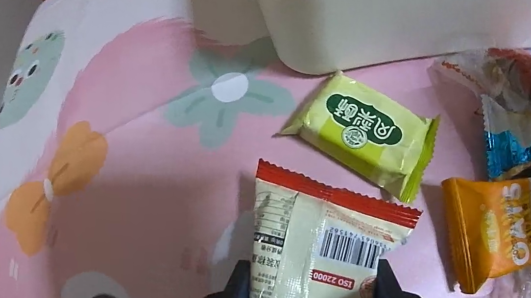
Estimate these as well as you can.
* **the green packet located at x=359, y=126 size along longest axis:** 2.5 inches
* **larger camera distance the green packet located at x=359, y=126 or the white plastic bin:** the green packet
